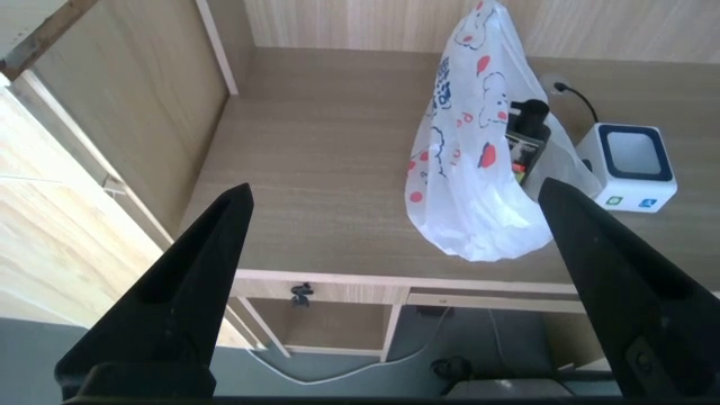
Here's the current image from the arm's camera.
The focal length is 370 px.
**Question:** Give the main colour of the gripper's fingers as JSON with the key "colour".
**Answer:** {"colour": "black"}

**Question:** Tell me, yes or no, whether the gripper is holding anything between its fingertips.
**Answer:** No, there is nothing held between the gripper's fingertips.

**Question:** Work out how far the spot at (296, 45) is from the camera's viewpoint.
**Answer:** About 28.6 inches

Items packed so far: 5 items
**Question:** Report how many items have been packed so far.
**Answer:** 5 items

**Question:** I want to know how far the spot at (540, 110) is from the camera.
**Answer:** About 17.6 inches

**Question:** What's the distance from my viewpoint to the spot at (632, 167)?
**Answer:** About 19.7 inches

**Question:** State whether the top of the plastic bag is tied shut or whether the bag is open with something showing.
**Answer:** Open with something showing

